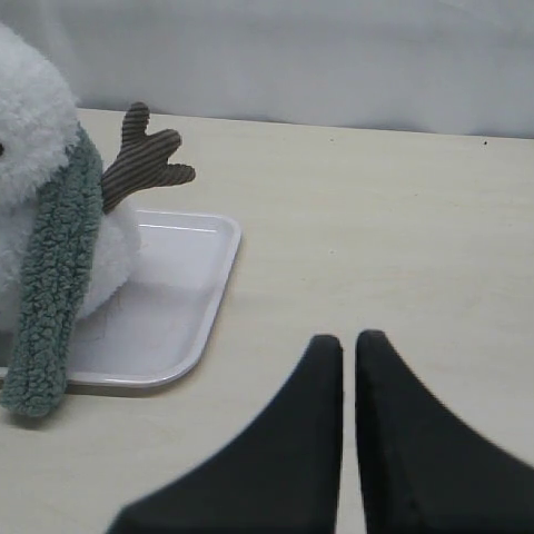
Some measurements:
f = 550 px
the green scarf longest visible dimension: 16.9 cm.
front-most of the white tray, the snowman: The snowman.
